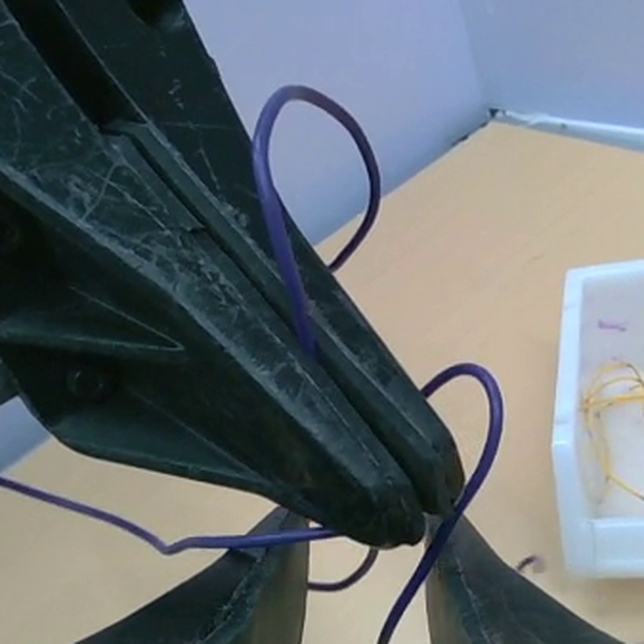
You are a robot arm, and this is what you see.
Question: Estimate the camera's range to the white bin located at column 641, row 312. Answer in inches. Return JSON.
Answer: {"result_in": 17.6}

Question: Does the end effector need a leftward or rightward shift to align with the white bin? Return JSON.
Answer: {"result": "right"}

